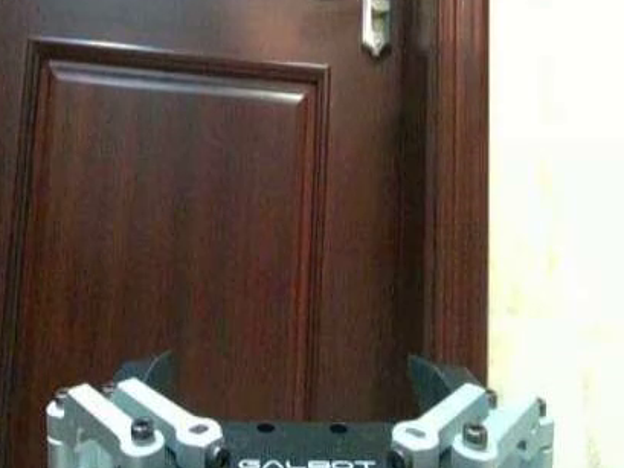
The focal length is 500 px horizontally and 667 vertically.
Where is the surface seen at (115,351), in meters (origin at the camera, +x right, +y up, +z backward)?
(-0.278, -0.124, -0.681)

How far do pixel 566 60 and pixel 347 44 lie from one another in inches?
11.83

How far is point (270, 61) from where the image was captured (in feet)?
2.410

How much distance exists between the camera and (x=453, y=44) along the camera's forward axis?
2.156ft

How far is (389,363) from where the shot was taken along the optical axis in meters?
0.730

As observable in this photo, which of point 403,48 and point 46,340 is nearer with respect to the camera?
point 46,340

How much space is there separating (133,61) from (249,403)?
41.0 centimetres

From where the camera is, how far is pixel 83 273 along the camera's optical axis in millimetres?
679

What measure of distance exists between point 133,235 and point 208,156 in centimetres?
13.8

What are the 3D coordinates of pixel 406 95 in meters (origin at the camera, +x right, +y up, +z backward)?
(0.138, 0.155, -0.740)

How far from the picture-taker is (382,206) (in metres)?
0.747

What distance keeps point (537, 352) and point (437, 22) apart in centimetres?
34.7

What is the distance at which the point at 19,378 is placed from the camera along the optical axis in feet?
2.156

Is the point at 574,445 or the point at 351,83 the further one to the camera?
the point at 351,83

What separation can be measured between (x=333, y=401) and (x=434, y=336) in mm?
173

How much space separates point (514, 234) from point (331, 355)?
0.275 metres

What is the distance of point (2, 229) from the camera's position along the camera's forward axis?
2.165 feet

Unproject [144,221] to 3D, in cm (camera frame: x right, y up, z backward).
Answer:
(-24.2, 1.3, -69.6)

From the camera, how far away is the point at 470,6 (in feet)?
2.168

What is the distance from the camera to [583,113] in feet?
2.284

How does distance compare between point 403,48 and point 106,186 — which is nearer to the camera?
point 106,186
